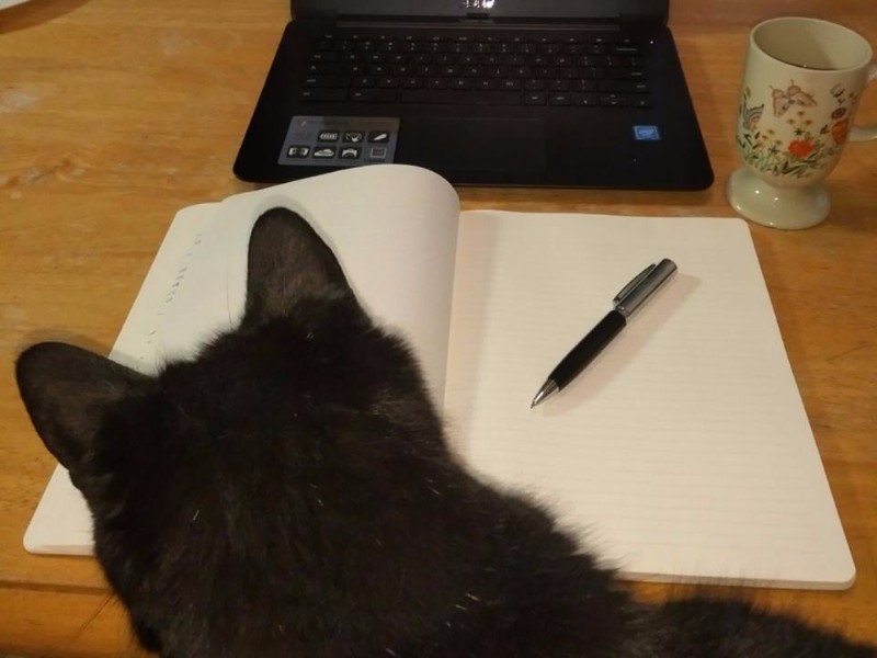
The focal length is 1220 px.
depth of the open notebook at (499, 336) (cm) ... 75.9
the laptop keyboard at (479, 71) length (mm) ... 258
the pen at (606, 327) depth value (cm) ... 74.7
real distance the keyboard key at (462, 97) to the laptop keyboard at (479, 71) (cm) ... 3.3
